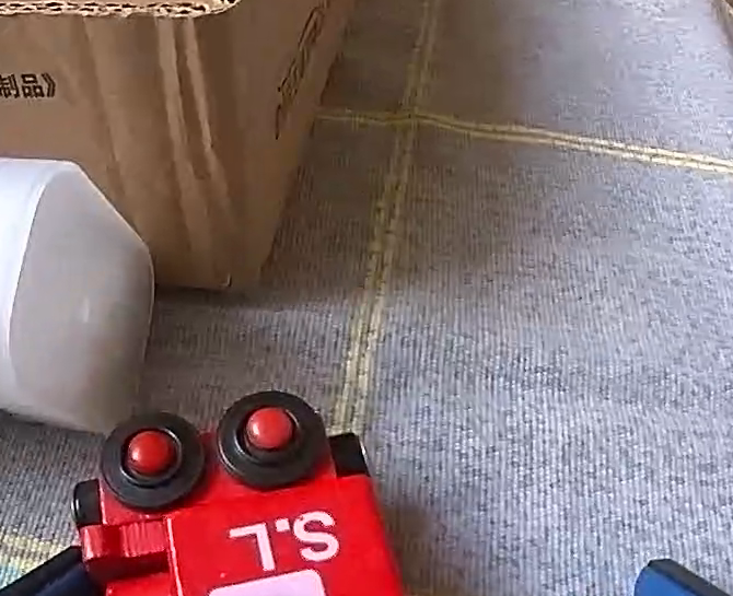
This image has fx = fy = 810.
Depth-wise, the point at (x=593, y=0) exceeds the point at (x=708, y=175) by 7.3 cm.
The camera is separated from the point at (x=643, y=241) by 21.4 cm.
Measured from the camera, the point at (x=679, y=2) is 31.4 cm away.
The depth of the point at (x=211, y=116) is 15.0 cm.
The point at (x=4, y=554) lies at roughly 14.8 cm from the camera.
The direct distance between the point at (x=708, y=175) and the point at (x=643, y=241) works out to 4.3 cm.
